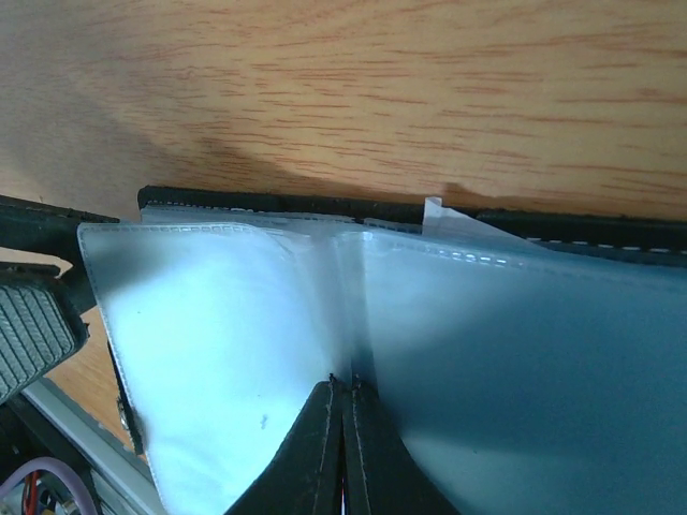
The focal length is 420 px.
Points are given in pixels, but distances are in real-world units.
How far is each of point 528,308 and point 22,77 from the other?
18.3 centimetres

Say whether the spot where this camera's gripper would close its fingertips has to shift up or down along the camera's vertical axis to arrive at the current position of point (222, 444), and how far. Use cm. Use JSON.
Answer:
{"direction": "down", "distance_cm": 2.3}

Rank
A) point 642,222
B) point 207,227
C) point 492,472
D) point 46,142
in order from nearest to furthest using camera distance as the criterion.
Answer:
point 642,222 → point 492,472 → point 207,227 → point 46,142

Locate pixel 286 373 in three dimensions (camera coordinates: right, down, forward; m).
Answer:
(-0.013, 0.028, 0.098)

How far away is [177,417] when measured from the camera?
0.132m

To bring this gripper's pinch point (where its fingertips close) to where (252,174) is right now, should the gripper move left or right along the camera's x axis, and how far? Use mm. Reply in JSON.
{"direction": "left", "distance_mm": 21}

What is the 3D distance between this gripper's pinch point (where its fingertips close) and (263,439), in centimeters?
3.2

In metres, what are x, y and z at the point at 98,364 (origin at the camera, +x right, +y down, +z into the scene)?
(-0.115, 0.052, 0.199)

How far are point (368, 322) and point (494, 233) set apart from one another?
0.028m

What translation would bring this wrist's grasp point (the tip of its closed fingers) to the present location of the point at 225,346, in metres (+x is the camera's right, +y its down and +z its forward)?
(-0.030, -0.010, 0.014)

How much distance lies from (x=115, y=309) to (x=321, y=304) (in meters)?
0.071

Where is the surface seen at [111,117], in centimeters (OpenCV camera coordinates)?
(-6.8, -4.1, 12.4)

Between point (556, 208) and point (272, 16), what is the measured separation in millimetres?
62

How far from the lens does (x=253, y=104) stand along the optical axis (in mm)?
89

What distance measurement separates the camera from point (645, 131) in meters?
0.052

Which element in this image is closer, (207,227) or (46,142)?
(207,227)

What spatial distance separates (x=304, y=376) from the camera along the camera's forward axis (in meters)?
0.095

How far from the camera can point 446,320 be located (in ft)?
0.229

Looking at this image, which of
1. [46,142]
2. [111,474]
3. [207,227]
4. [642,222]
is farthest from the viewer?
[111,474]

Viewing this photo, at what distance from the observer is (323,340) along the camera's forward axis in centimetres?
8.7

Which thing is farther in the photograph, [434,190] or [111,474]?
[111,474]

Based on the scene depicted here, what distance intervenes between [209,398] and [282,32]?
0.096 metres

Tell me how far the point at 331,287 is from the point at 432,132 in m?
0.033

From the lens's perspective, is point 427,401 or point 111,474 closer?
point 427,401

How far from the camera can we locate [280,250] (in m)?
0.086

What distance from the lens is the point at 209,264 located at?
103 millimetres

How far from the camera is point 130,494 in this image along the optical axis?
23.1 centimetres
